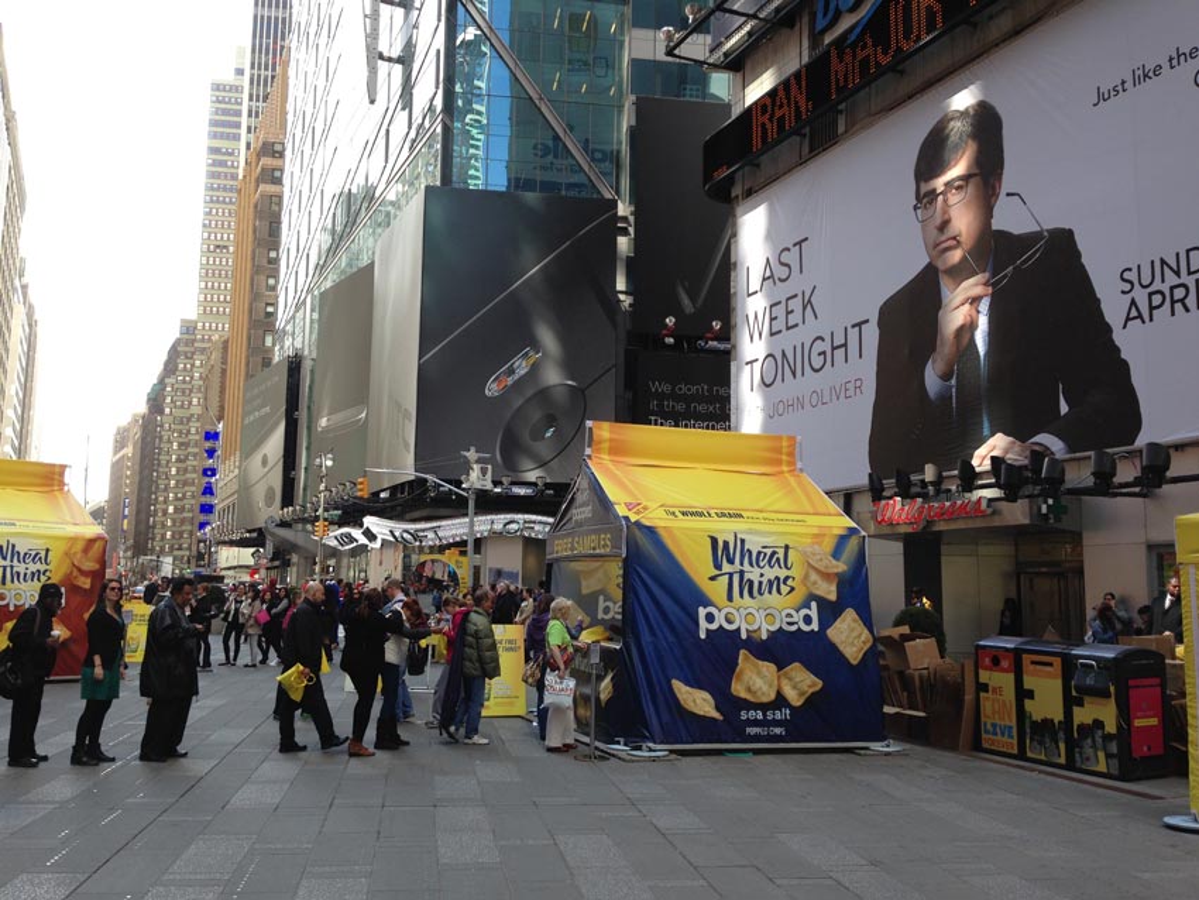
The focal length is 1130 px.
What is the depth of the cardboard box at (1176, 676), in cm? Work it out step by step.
Edges: (1175, 660), (1176, 695)
Real size ≈ 37.8 cm
Size in the image = √((1176 - 1175)² + (695 - 660)²) = 35 px
Depth = focal length · real size / size in the image = 1130 · 37.8 / 35 = 1220.4 cm
